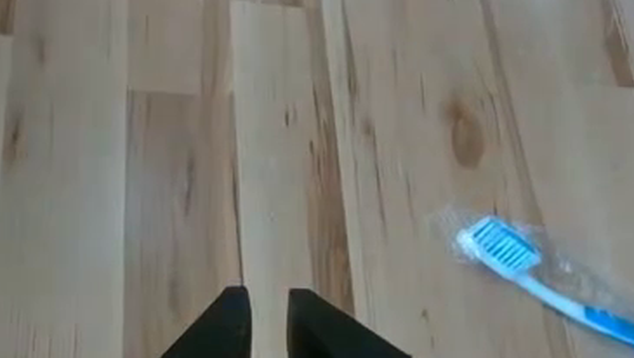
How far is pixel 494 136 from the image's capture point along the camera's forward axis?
28.0 cm

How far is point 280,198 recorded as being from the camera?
22.5 cm

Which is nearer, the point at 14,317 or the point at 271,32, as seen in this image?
the point at 14,317

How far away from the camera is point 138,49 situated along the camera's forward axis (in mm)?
225

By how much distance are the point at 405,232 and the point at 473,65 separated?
3.92 inches

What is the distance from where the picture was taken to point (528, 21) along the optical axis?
0.319m

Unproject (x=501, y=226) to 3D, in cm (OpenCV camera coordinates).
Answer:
(7.3, 2.0, 24.2)

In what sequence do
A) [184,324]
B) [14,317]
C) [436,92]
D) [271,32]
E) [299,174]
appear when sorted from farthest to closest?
[436,92] > [271,32] > [299,174] > [184,324] > [14,317]

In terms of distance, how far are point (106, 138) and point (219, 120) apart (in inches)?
1.81

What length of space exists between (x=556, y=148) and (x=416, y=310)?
0.117m

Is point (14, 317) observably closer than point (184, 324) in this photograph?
Yes

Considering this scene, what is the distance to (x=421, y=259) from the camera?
0.239 m

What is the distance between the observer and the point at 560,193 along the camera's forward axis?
282 mm

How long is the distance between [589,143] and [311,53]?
5.80 inches

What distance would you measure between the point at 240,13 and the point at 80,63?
7.5 centimetres

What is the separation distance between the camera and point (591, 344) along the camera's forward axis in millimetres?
256

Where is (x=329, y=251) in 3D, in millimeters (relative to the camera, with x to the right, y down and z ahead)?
(4, 29, 224)

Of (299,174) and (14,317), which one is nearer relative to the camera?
(14,317)

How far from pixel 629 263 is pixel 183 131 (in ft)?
0.700

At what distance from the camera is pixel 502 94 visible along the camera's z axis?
29.2 cm

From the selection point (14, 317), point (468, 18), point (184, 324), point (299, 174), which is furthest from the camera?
point (468, 18)

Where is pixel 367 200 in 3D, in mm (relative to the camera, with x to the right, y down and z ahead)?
(20, 9, 240)

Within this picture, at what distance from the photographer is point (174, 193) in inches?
8.19
